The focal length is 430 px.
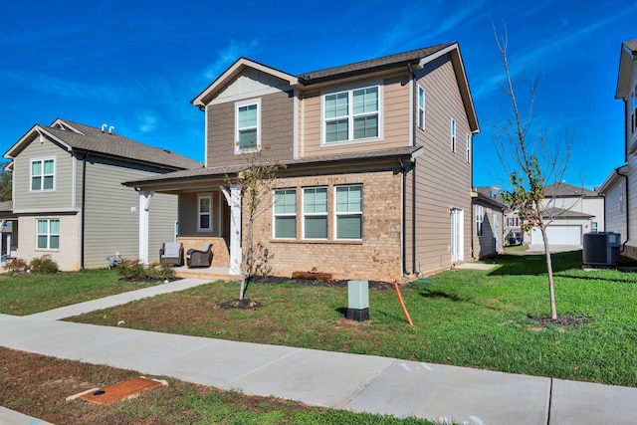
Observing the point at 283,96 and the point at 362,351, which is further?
the point at 283,96

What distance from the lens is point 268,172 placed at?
9.91m

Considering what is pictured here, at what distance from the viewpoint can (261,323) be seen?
789 centimetres

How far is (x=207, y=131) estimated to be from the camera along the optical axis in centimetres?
1566

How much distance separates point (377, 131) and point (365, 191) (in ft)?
6.71

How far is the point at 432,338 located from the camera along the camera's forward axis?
6.28m

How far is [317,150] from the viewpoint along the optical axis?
44.6 ft

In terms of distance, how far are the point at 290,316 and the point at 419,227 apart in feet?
18.6

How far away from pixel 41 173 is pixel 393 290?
59.8 ft

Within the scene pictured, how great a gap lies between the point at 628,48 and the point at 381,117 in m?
7.65

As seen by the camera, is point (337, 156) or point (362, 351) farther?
point (337, 156)

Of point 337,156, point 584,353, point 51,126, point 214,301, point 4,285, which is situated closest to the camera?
point 584,353

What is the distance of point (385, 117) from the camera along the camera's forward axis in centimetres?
1249

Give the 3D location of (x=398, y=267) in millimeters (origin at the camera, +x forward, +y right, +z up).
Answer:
(11195, 2072, -1416)

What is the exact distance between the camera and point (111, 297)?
37.8 ft

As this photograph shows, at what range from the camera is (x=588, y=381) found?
178 inches

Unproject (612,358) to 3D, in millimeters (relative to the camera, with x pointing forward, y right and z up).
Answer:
(5059, 3436, -1709)

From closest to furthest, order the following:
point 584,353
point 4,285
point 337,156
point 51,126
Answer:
point 584,353 → point 337,156 → point 4,285 → point 51,126

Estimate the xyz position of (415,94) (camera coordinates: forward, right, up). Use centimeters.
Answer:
(1231, 276, 337)

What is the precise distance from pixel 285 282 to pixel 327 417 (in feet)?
27.6

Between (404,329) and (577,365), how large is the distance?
8.27ft

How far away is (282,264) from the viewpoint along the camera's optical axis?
13000 millimetres

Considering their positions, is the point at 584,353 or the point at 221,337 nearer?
the point at 584,353
